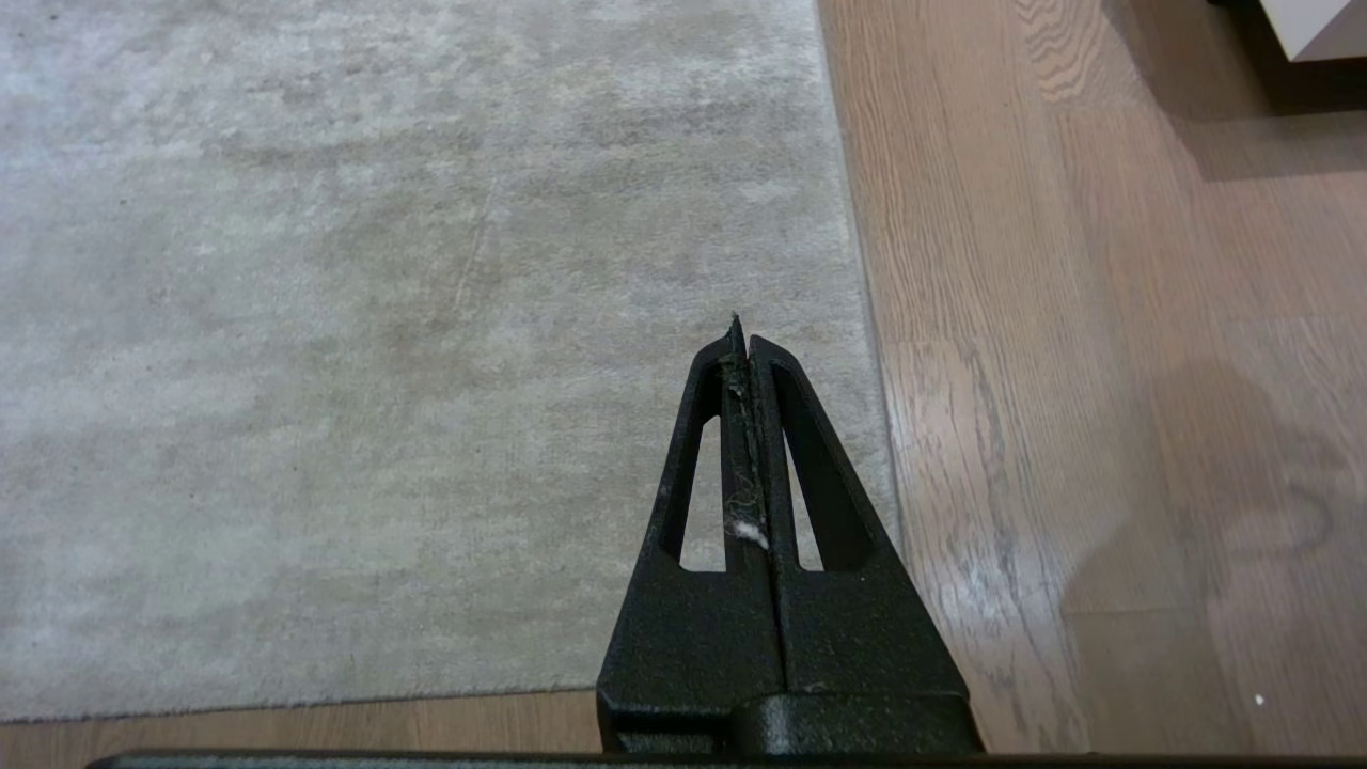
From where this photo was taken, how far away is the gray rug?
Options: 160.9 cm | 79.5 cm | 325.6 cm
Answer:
79.5 cm
